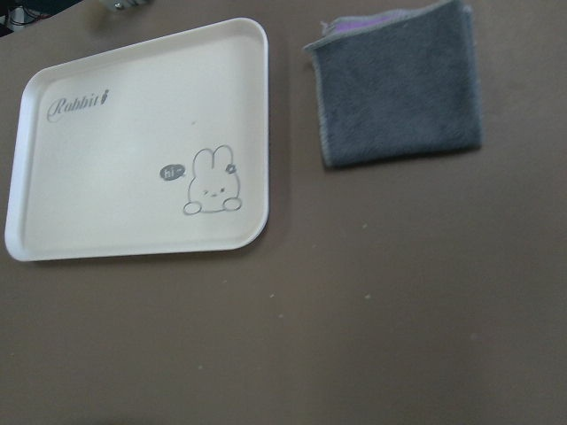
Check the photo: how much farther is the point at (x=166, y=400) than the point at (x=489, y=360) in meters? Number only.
0.075
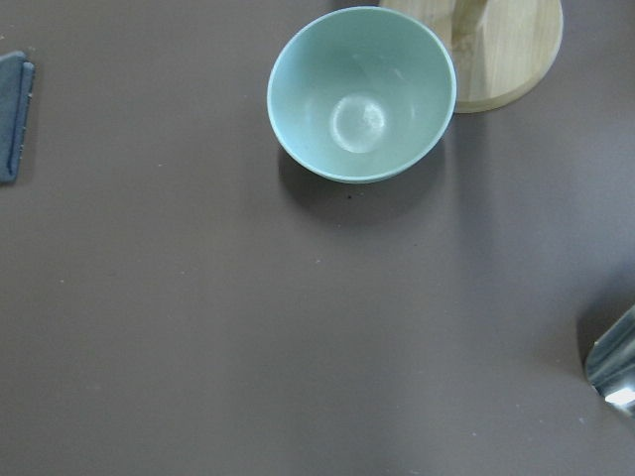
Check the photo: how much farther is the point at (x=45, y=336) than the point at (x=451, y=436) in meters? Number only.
0.055
